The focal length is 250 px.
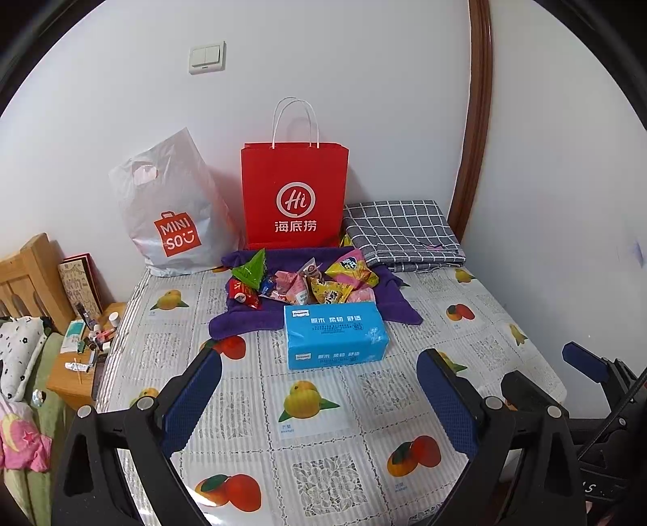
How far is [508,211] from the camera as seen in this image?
0.57 metres

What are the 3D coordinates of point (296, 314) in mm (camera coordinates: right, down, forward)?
(-36, 52, 386)

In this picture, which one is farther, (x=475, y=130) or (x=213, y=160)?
(x=475, y=130)

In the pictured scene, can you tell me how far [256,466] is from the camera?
0.24 m

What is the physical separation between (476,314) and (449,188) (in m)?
0.48

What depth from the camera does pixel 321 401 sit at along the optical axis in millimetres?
329

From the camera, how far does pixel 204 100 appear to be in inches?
17.09

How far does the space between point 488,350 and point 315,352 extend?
354mm

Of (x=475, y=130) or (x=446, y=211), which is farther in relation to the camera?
(x=446, y=211)

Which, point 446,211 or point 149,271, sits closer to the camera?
point 149,271

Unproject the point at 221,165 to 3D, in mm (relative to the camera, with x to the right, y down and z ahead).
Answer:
(-247, -293, 547)

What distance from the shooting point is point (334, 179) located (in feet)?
1.68

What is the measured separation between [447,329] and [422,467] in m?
0.29

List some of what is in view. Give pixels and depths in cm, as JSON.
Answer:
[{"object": "folded grey checked cloth", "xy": [404, 234], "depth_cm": 65.0}, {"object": "fruit-print cover", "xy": [316, 425], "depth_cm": 29.6}, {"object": "blue tissue pack", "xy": [336, 336], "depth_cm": 35.7}, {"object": "white Miniso plastic bag", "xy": [172, 214], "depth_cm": 43.2}, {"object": "purple towel", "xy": [239, 323], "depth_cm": 40.7}, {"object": "red paper bag", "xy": [294, 194], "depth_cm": 51.2}]

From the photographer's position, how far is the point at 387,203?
694mm

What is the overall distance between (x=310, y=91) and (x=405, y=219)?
0.45 meters

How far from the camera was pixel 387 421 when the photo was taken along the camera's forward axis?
30.1 cm

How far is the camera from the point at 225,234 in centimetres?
52.6
